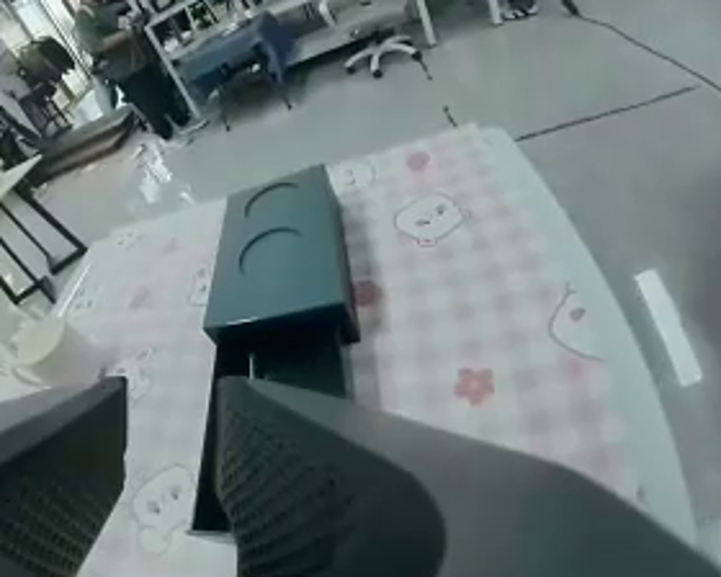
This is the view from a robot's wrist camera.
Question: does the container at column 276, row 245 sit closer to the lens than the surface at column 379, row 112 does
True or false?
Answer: True.

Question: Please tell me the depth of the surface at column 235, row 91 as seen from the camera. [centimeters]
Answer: 316.2 cm.

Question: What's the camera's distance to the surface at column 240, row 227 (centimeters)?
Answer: 48.4 cm.

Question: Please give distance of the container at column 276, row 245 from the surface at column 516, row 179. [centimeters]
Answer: 31.1 cm.

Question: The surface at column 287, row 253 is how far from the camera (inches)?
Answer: 17.1 in.

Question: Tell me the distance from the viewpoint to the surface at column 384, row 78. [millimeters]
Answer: 2444 mm.

